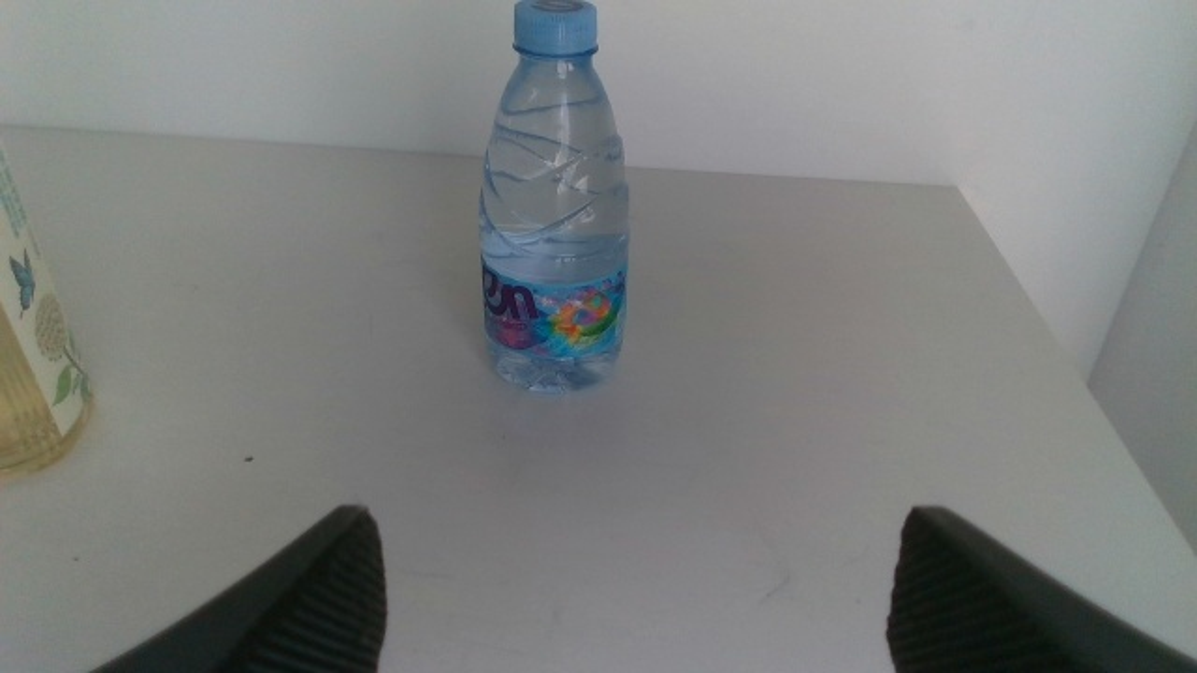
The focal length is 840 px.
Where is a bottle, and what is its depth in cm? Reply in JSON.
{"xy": [554, 187], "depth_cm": 33.6}
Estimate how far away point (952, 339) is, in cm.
44.8
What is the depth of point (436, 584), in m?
0.291
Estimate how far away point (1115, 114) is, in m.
0.588
